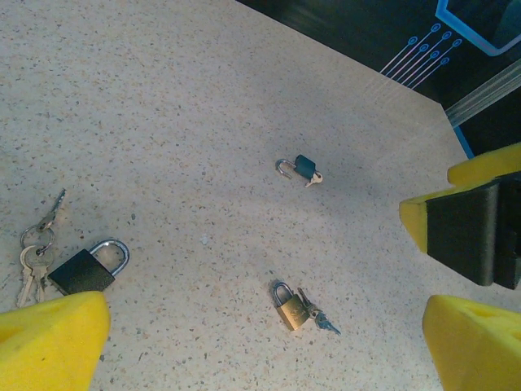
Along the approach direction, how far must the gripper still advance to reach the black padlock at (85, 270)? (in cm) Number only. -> 10.0
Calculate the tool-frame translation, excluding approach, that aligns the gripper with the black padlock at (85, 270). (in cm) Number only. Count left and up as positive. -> +12.4, -7.2
